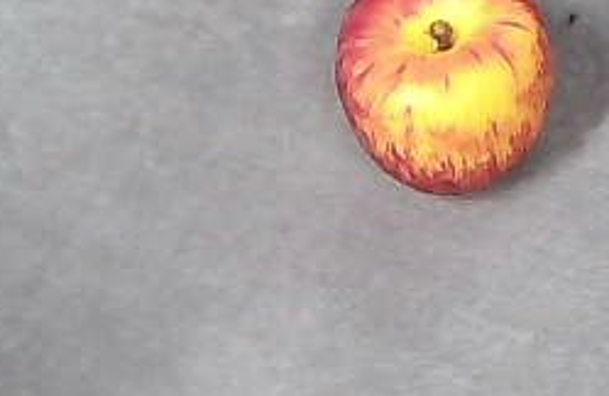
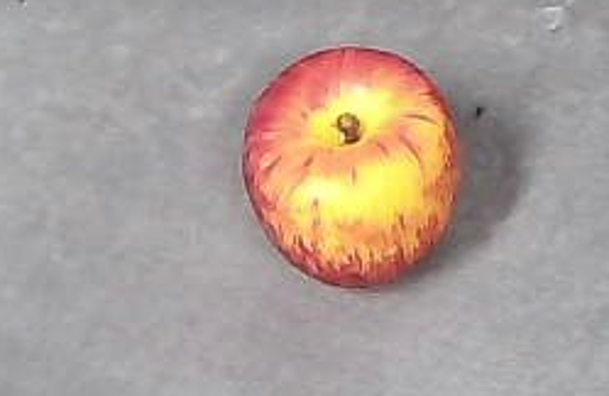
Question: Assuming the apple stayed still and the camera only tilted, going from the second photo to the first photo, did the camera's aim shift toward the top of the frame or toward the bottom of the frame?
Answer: toward the bottom of the frame

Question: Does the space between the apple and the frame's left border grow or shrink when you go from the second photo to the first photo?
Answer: grow

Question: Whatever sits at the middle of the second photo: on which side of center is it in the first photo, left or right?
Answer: right

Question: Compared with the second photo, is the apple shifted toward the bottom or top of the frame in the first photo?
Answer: top

